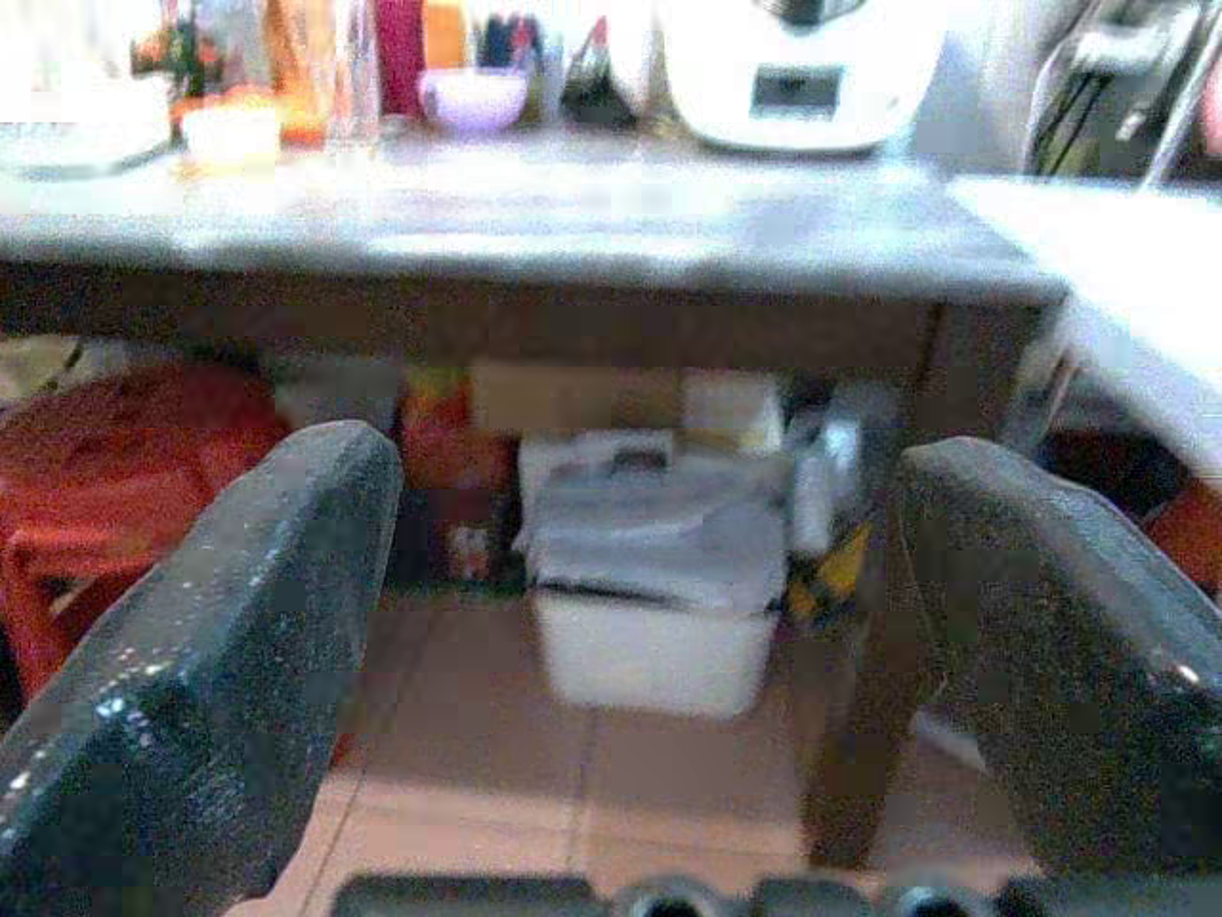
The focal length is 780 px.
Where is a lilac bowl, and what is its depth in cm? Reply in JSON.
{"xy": [472, 100], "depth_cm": 91.1}
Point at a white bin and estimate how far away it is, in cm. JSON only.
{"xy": [613, 650], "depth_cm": 100.8}
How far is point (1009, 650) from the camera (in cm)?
7.8
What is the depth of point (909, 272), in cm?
49.0
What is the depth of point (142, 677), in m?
0.056
